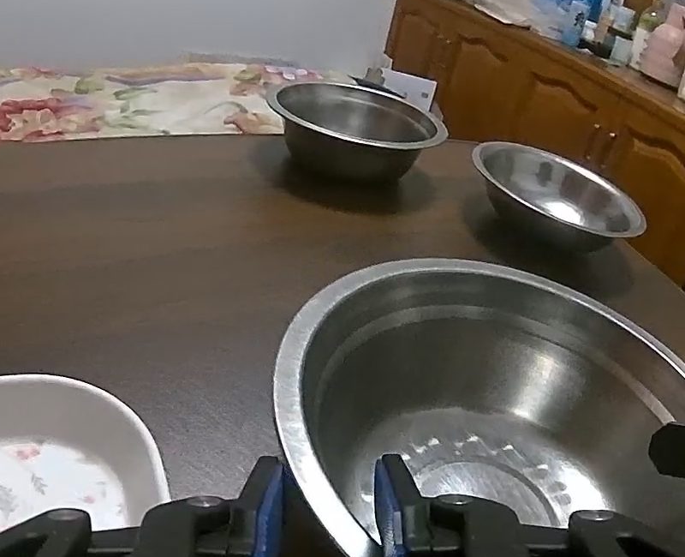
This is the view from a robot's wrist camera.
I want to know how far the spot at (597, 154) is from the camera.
151.2 centimetres
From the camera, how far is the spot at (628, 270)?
43.0 centimetres
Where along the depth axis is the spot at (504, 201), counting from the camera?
39.3 centimetres
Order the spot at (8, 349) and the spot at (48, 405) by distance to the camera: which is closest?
the spot at (48, 405)
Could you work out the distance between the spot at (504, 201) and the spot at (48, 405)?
29.9 centimetres
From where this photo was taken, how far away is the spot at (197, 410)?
23.3 centimetres
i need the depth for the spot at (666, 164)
132.7 centimetres
